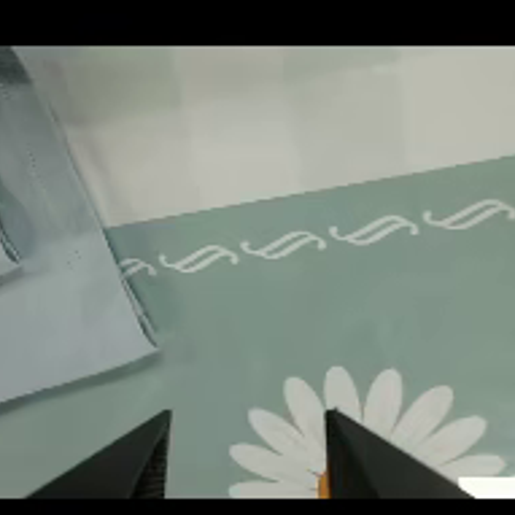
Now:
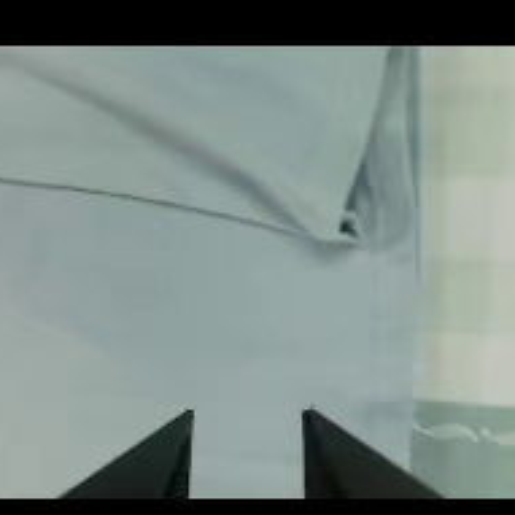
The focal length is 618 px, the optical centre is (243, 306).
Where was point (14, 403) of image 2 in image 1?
out of view
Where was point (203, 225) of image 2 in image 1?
out of view
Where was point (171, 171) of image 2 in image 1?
out of view
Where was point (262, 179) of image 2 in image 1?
out of view
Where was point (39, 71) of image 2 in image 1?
out of view
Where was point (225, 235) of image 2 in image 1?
out of view
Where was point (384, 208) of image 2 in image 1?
out of view
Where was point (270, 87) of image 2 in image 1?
out of view
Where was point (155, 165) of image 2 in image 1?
out of view
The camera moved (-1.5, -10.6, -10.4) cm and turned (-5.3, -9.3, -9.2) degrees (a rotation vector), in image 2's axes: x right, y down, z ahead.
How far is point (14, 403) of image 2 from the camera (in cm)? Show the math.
In image 1: out of view, so can't triangulate
Depth ≈ 44.8 cm
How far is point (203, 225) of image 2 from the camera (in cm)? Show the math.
In image 1: out of view, so can't triangulate
Depth ≈ 33.9 cm
